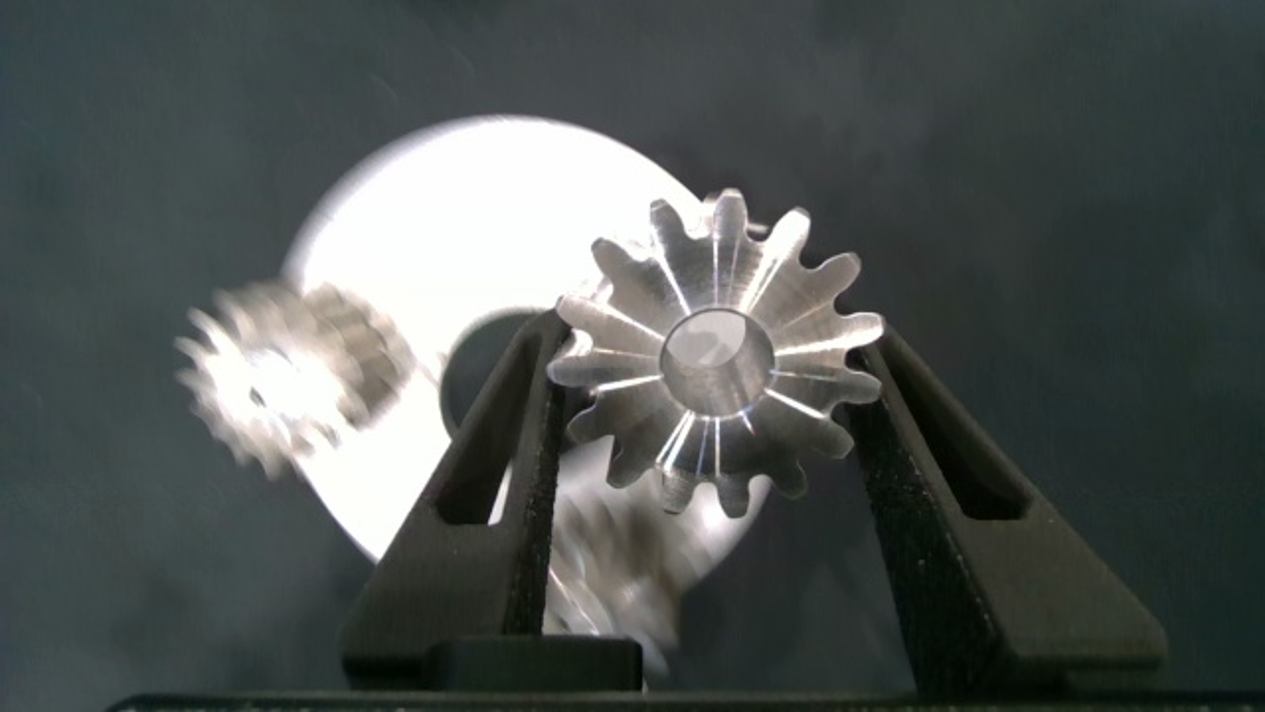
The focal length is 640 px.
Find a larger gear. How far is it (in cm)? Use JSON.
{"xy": [714, 416], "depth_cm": 9.4}
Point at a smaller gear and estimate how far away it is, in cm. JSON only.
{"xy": [301, 356], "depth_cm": 14.8}
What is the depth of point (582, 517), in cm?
18.5
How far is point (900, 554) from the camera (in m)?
0.09
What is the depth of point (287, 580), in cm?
20.3
